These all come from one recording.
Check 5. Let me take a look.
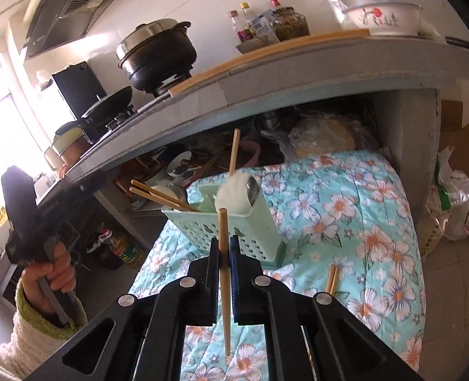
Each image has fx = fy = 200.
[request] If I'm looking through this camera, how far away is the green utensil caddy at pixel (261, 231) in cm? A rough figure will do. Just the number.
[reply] 28
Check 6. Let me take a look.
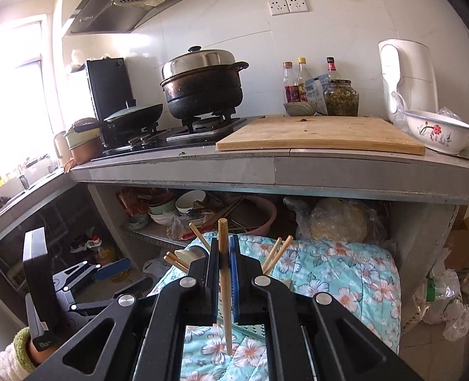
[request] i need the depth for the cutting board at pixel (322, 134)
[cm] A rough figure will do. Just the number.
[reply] 36
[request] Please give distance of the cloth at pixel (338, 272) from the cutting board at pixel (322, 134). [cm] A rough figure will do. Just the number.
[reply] 32
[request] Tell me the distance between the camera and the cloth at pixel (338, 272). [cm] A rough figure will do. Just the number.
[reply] 40
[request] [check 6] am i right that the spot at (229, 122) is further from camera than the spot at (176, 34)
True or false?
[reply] False.
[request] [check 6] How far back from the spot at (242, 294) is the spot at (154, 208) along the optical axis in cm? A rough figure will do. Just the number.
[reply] 82
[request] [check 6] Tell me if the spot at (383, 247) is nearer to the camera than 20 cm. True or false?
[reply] False.
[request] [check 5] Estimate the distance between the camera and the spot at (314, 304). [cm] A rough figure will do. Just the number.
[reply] 6
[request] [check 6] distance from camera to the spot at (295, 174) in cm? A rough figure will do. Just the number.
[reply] 36
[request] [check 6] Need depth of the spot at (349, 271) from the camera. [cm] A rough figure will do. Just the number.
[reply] 39
